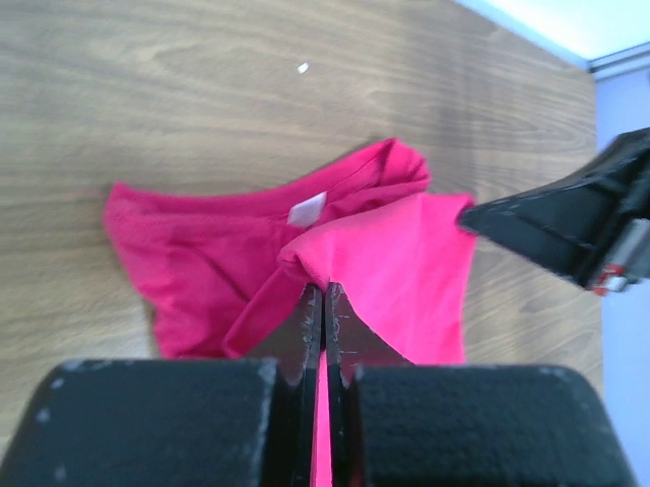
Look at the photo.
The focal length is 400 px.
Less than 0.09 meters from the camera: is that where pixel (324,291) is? no
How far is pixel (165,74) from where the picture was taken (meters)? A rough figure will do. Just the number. 0.20
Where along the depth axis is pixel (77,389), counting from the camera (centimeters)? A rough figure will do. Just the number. 3
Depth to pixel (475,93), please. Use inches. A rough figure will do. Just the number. 15
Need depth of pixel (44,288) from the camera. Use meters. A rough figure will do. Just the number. 0.17
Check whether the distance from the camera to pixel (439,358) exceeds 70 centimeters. no
